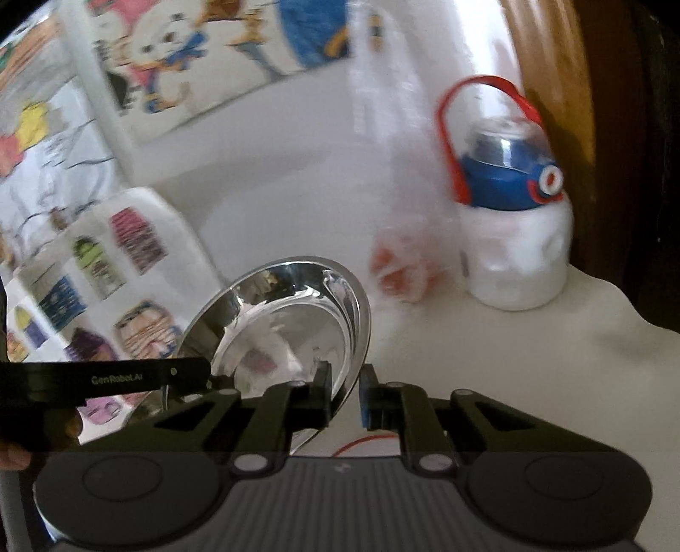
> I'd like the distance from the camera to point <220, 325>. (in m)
~0.215 m.
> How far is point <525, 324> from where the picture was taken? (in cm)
~24.1 cm.
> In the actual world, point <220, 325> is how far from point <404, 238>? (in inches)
~5.9 in.
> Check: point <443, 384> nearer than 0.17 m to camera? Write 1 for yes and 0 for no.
0
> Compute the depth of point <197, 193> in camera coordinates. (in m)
~0.239 m.
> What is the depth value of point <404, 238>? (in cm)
~22.7 cm.
